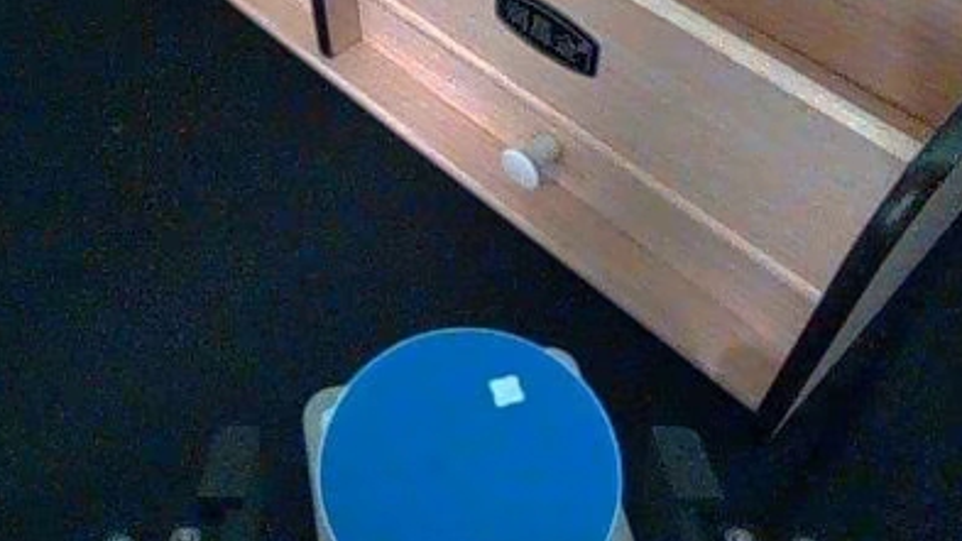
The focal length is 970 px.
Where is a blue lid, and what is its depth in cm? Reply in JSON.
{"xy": [468, 463], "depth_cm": 16.5}
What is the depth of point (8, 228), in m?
0.28
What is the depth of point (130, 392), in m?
0.24
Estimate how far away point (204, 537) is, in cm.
13.5
